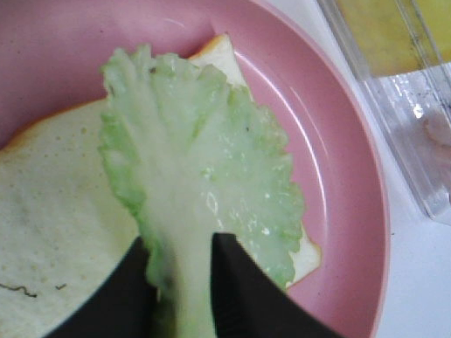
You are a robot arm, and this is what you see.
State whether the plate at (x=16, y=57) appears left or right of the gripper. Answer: Left
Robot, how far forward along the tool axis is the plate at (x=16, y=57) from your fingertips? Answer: 6.3 cm
